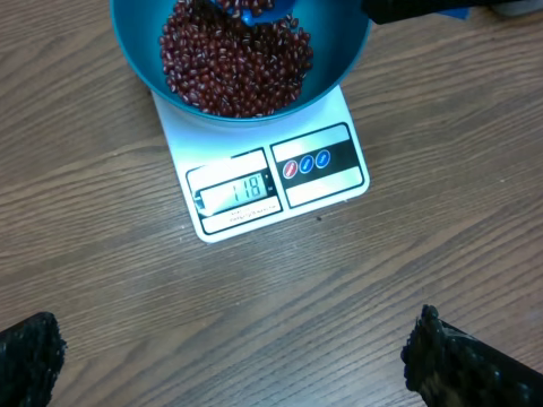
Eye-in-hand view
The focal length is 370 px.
- Let me know the depth of the display seen at <235, 189>. Reply in plain English.
- The camera sees the display seen at <235, 189> at a depth of 30 centimetres.
- I need the depth offset of the spot at <268, 51> relative to the bowl seen at <134, 62>, please. Reply in plain English.
- Compared with the bowl seen at <134, 62>, the spot at <268, 51> is farther from the lens by 6 centimetres.
- Range to the spot at <138, 291>? Reply in plain English.
- From the viewpoint of this photo, the spot at <138, 291> is 30 centimetres away.
- Tell me how far into the scene the scale seen at <338, 195> sits, measured from the camera. Reply in plain English.
- Looking through the camera, the scale seen at <338, 195> is about 31 centimetres away.
- i need the depth for the spot at <475, 176>
Reply in plain English.
- The distance between the lens and the spot at <475, 176> is 34 centimetres.
